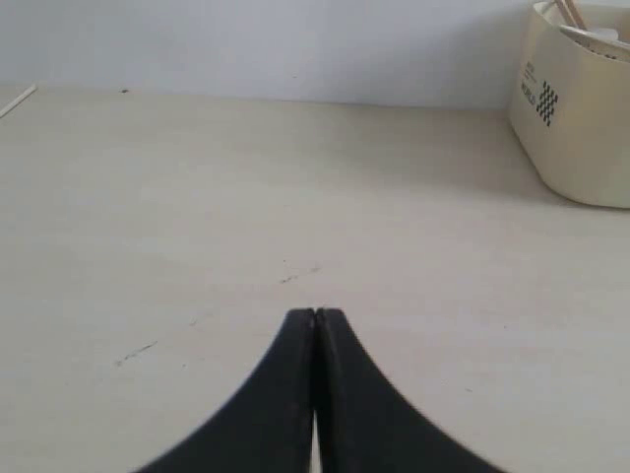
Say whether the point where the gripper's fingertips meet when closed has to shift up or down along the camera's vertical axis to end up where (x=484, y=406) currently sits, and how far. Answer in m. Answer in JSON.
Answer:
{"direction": "down", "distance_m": 0.083}

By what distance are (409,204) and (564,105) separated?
6.80 inches

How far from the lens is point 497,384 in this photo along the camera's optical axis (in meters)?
0.306

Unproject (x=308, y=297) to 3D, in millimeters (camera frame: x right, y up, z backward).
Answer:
(-3, -62, -361)

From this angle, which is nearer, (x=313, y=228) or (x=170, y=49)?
(x=313, y=228)

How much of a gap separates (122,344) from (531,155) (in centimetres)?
45.1

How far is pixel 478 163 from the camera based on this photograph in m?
0.542

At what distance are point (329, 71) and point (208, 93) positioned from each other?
0.166 metres

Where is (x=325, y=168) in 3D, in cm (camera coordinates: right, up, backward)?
(1.3, 5.0, -51.9)

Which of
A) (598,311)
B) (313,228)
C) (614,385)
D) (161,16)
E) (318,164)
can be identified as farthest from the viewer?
(161,16)

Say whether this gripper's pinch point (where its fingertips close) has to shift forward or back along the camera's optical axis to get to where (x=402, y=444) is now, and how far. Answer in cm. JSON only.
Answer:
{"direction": "back", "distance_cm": 5.5}

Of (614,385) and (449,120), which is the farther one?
(449,120)

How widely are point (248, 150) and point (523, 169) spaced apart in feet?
0.996

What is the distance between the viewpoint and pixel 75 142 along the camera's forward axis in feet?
1.762

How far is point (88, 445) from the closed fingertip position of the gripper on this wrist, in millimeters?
212

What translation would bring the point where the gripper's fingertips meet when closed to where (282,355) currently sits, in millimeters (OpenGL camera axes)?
(-8, 5, 28)

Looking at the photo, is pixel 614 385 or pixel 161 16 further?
pixel 161 16

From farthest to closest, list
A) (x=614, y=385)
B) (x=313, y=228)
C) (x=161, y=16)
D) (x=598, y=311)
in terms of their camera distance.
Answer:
(x=161, y=16) > (x=313, y=228) > (x=598, y=311) > (x=614, y=385)

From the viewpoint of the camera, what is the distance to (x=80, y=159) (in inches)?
20.01

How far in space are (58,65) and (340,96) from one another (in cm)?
37.2

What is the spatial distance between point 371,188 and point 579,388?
250 millimetres

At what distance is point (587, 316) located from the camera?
358 mm

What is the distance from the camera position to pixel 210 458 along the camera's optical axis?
6.0 cm

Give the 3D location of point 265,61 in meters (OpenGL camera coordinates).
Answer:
(-0.062, 0.198, -0.631)

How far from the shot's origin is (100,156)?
516mm

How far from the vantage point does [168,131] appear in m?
0.570

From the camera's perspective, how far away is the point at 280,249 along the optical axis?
1.327ft
